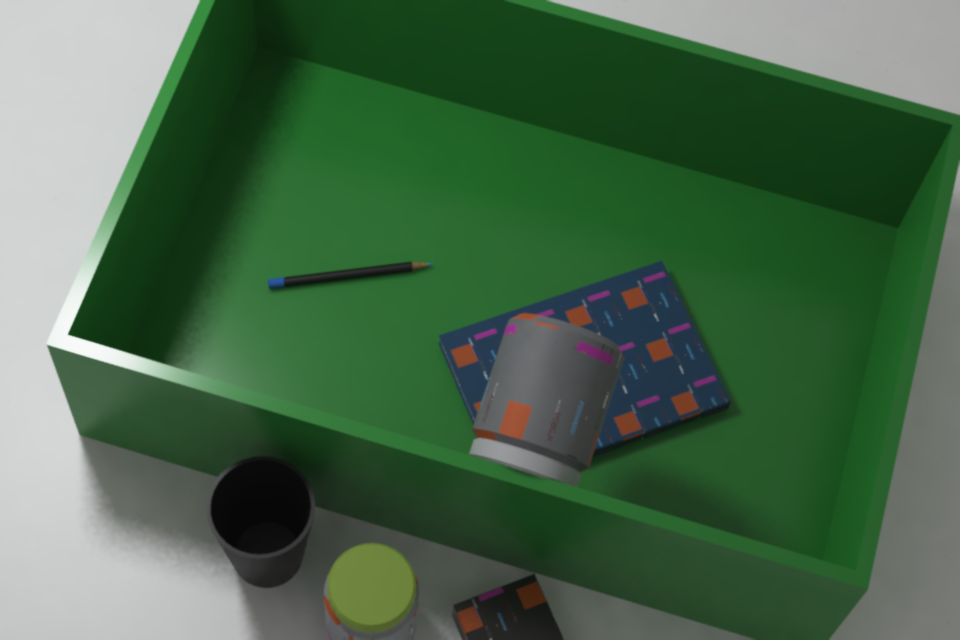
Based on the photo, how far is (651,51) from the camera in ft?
4.89

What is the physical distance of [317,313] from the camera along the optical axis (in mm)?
1546

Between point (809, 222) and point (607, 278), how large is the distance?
0.18 metres

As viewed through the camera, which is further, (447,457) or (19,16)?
(19,16)

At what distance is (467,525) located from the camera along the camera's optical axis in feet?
4.64

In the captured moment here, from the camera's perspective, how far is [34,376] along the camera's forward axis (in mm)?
1512

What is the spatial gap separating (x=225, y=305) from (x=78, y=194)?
0.17m

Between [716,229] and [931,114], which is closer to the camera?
[931,114]

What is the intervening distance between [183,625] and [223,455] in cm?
13.2

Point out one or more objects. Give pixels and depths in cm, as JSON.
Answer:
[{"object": "cup", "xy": [262, 518], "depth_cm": 145.8}, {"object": "jar", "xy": [546, 398], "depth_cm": 131.5}]

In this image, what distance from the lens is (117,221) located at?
138.6cm

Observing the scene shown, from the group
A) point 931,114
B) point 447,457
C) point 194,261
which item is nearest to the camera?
point 447,457

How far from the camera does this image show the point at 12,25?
65.20 inches

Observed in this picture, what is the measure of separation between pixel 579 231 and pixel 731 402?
0.20 metres

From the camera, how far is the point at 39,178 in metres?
1.59

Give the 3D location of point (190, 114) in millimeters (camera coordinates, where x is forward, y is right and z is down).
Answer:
(1501, -231, -164)

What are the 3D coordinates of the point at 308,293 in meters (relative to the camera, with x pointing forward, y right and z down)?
(1.554, -0.141, -0.022)

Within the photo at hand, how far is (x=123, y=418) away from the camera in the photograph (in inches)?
56.23
